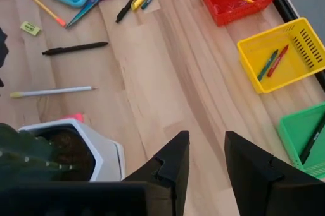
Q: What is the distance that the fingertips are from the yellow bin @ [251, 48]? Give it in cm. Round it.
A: 37 centimeters.
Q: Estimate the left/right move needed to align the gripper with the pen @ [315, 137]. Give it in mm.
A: Right by 231 millimeters.
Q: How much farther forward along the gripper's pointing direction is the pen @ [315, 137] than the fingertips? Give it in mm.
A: 251 millimeters.
